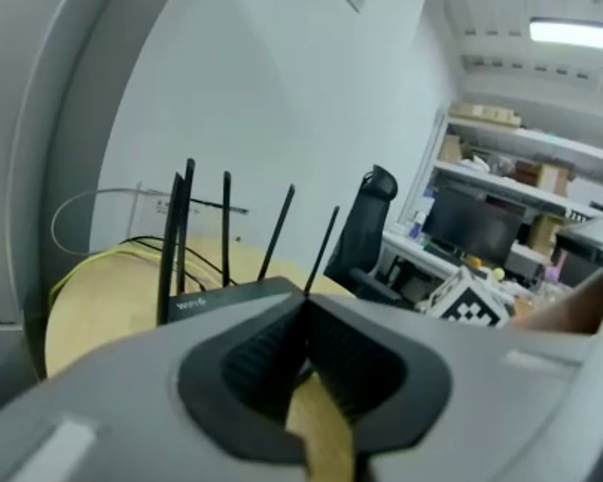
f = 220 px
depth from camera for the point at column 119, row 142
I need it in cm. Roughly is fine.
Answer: About 36 centimetres.
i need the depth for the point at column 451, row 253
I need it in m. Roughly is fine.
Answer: About 1.38 metres.
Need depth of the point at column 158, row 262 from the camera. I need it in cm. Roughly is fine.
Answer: About 37 centimetres.
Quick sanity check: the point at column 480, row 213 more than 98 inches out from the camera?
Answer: No.
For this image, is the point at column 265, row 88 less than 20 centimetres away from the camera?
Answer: No.
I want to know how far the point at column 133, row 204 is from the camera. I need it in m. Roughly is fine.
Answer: About 0.44 metres.
